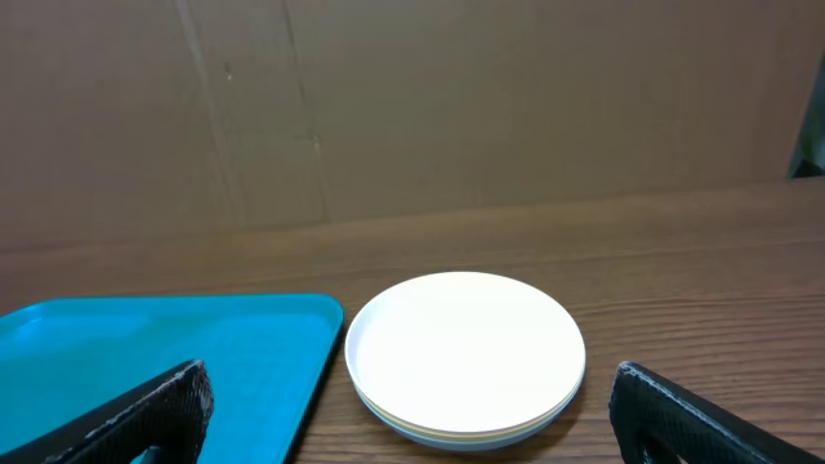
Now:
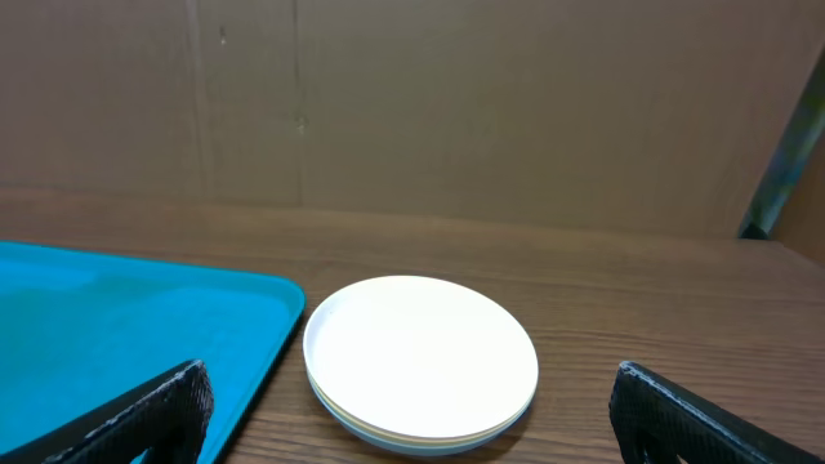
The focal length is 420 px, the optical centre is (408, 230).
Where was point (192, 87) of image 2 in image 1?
[209, 125]
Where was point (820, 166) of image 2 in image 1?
out of view
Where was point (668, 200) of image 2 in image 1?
[703, 152]
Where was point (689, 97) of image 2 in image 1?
[707, 40]
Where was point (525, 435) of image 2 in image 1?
[580, 417]
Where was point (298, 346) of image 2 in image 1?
[341, 358]
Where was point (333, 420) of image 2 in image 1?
[383, 426]
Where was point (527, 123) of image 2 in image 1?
[539, 99]
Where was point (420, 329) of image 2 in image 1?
[460, 324]
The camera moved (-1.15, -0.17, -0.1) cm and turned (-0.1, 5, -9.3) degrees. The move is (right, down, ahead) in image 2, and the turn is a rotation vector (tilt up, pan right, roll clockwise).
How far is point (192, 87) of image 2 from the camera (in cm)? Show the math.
In image 1: (209, 125)
Lens distortion: small
With the camera's turn undone = (209, 125) rotated by (0.1, -5, 9.3) degrees = (183, 84)
Disparity in x = 183 − 192 = -9 px, too small to triangulate
Depth ≈ 58.9 cm
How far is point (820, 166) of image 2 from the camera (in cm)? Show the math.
In image 1: out of view, so can't triangulate
Depth ≈ 55.3 cm
